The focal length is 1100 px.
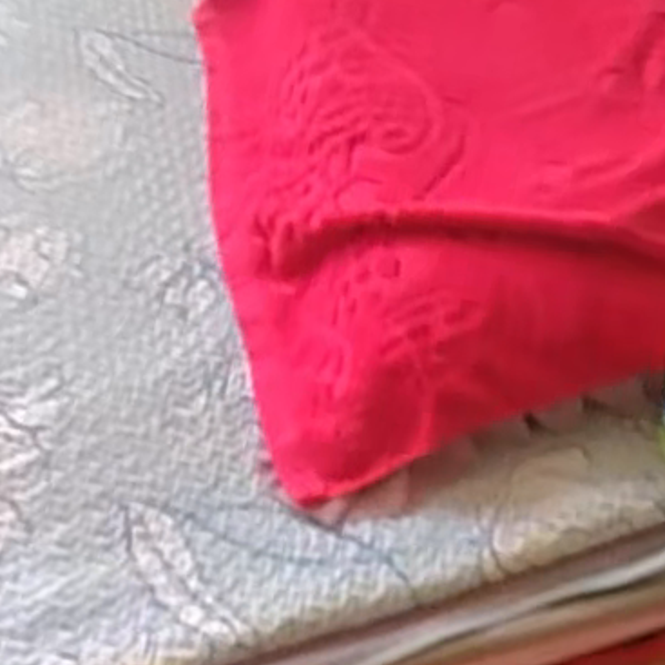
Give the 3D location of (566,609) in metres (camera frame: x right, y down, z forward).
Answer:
(0.156, 0.185, 0.727)

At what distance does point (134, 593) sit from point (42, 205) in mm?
406

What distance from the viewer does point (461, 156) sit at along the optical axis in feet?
2.896

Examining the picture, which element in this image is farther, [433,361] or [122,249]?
[122,249]

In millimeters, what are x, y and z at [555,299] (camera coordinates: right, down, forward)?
(157, -23, 765)

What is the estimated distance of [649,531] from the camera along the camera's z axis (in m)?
0.736

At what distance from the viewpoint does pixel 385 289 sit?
838mm

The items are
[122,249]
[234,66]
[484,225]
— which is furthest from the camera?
[234,66]

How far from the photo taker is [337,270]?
873mm

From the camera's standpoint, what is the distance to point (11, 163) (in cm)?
105.9

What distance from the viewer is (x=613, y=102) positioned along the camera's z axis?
0.914 metres

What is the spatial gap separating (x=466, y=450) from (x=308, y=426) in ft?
0.401

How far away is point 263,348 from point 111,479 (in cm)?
15.6

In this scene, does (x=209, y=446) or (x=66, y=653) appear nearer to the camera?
(x=66, y=653)

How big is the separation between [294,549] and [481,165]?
0.333m

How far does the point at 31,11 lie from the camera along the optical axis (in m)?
1.189

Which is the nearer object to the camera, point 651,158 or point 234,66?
point 651,158

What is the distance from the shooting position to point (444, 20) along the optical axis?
1007mm

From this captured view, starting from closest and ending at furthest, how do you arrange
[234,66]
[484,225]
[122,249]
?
[484,225] < [122,249] < [234,66]

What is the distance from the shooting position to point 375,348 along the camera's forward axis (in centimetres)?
81.1

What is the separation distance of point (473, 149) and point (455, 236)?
0.364 feet

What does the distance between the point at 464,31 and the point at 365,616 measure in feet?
1.758

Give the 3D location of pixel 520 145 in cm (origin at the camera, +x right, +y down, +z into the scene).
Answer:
(15.2, -15.1, 87.5)
